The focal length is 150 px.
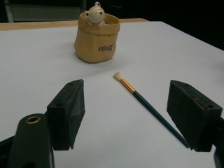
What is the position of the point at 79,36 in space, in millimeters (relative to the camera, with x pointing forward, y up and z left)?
(283, 90, 61)

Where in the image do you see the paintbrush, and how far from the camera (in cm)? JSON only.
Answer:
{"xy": [148, 105], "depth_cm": 23.0}

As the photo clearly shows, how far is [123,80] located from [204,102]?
195 mm

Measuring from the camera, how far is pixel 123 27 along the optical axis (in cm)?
51.8

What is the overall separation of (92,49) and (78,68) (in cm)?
4.3

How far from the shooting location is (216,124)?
0.070 m

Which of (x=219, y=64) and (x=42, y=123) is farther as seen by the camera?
(x=219, y=64)

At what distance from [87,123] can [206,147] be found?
0.136 meters

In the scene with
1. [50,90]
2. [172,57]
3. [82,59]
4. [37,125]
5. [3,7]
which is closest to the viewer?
[37,125]

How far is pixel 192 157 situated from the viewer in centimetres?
17.9

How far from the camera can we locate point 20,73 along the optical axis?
0.230 m

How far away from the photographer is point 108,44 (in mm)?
289

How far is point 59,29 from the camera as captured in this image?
0.398 meters

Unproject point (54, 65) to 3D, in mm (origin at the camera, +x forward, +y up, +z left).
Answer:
(268, 33, 101)

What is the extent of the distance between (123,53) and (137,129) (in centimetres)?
21.4

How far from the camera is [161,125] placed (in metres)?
0.209

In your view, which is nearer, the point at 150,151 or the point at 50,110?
the point at 50,110

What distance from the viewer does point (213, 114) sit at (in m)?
0.068
